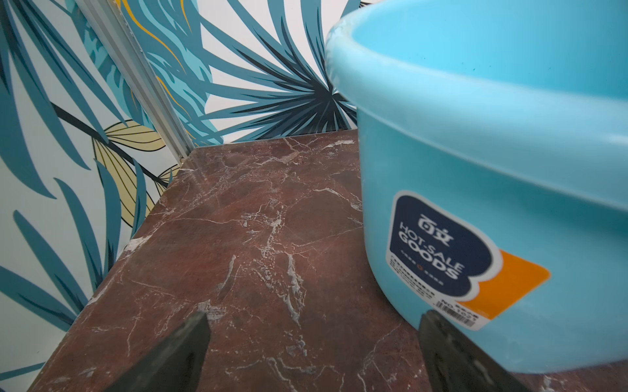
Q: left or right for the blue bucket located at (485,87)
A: right
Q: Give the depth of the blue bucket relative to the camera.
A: 56 millimeters
